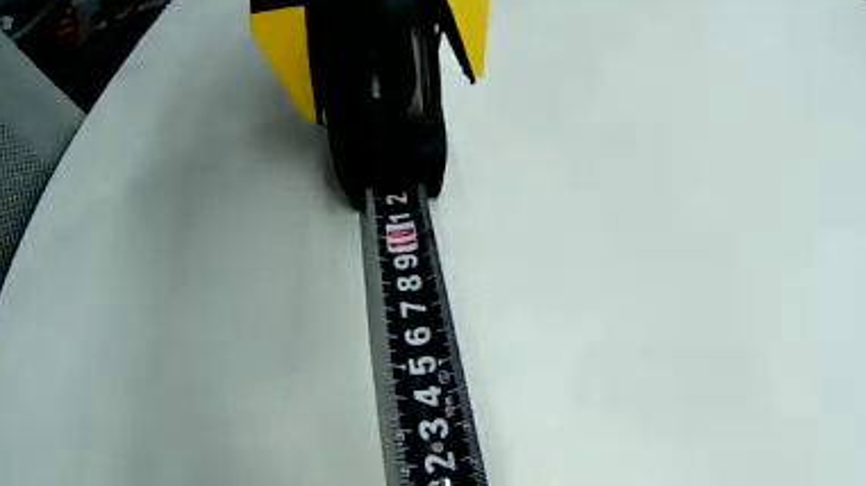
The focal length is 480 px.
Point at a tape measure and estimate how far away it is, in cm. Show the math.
Location: (426, 414)
Edge pixels: (376, 375), (461, 357)
Apparent size = sqrt((461 - 376)^2 + (375 - 357)^2) = 87 px
True size: about 2.5 cm
Depth = focal length * true size / apparent size = 480 * 2.5 / 87 = 13.8 cm
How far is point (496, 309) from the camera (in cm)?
16.4
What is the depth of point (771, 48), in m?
0.29
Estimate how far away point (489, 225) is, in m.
0.19
